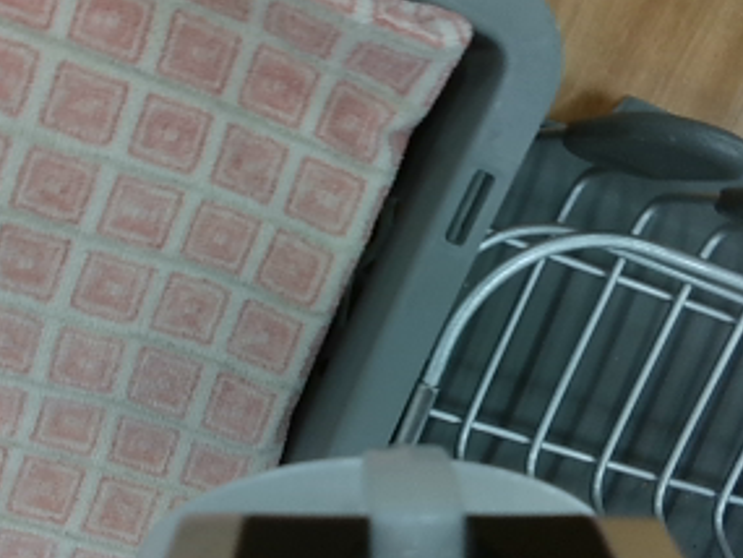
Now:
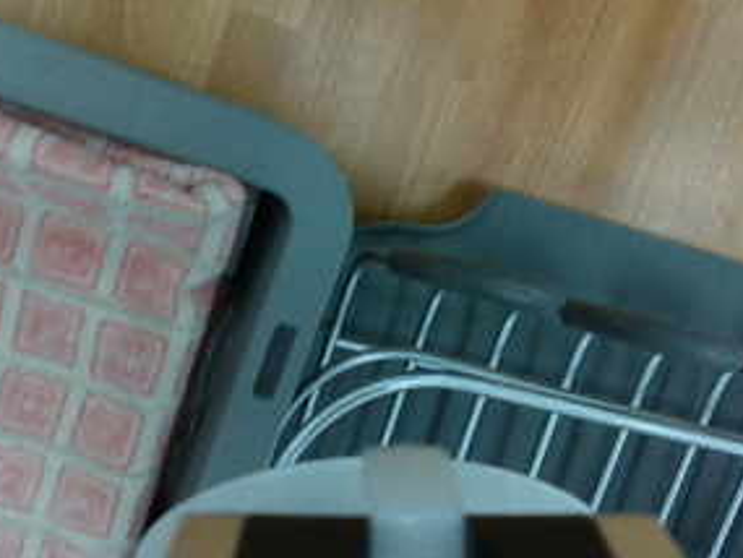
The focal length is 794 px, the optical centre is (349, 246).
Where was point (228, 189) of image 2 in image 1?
[459, 24]
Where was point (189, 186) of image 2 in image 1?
[420, 19]
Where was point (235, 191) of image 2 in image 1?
[466, 27]
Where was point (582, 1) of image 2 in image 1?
out of view
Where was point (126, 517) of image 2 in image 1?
[302, 354]
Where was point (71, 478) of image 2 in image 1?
[253, 313]
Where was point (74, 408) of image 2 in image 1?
[263, 245]
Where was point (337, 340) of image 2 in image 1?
hidden
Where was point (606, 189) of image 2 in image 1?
[722, 111]
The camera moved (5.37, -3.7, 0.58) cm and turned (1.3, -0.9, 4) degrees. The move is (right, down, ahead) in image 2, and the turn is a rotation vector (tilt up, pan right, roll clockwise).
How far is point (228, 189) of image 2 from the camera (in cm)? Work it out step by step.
Same point in image 1: (459, 24)
Lens distortion: small
Without the rotation = (459, 24) rotated by (-1.3, 0.9, -4) degrees = (456, 35)
Parallax in x = 456 − 228 = 228 px
Pixels from centre = 456 − 349 = 107 px
Depth = (focal length × move right − pixels from centre × move ahead) / parallax = (794 × 5.37 − 107 × 0.58) / 228 = (4263.78 − 62.06) / 228 = 4201.72 / 228 = 18.4 cm
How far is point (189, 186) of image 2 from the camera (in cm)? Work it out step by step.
Same point in image 1: (420, 19)
Lens distortion: small
Without the rotation = (420, 19) rotated by (-1.3, 0.9, -4) degrees = (417, 33)
Parallax in x = 417 − 189 = 228 px
Pixels from centre = 417 − 349 = 68 px
Depth = (focal length × move right − pixels from centre × move ahead) / parallax = (794 × 5.37 − 68 × 0.58) / 228 = (4263.78 − 39.44) / 228 = 4224.34 / 228 = 18.5 cm
